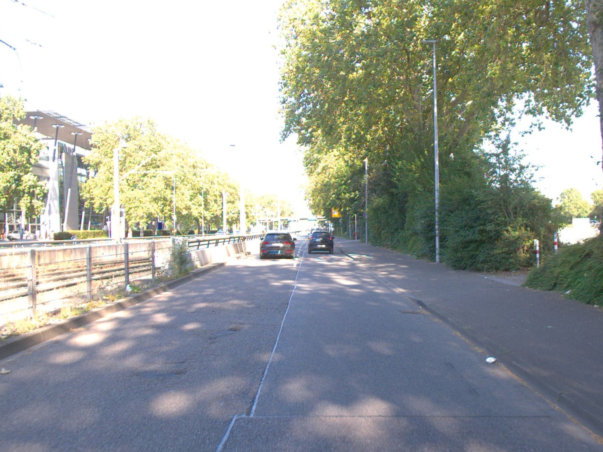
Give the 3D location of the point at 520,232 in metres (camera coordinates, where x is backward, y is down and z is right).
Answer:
(-19.26, 0.19, 6.63)

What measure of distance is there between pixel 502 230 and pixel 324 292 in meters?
6.38

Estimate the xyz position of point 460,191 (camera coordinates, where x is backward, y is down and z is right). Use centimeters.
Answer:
(-2149, -110, 535)

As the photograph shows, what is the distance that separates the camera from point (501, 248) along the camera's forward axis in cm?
1959

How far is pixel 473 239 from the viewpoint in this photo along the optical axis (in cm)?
1997

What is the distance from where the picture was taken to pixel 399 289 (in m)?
17.6

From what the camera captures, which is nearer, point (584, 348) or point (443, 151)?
point (584, 348)

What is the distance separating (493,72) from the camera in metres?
16.3

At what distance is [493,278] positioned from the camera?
18510mm

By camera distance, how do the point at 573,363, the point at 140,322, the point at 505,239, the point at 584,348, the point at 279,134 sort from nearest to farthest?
the point at 573,363, the point at 584,348, the point at 140,322, the point at 505,239, the point at 279,134

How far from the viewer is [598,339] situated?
821 centimetres

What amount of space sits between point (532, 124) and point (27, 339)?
13768 millimetres

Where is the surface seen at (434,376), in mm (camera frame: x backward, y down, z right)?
(-6974, 1557, 1441)

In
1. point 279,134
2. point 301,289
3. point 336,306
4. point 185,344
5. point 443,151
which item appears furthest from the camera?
point 279,134

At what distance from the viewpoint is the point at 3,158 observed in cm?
5942

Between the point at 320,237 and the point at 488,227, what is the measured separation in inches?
910

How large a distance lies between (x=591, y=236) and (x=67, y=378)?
10599 millimetres

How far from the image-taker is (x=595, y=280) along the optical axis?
11.4m

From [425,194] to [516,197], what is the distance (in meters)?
10.9

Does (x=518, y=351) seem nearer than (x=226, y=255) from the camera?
Yes

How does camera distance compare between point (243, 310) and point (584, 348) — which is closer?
point (584, 348)

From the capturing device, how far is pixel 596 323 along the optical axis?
9564 mm

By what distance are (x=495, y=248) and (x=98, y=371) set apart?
15004 millimetres
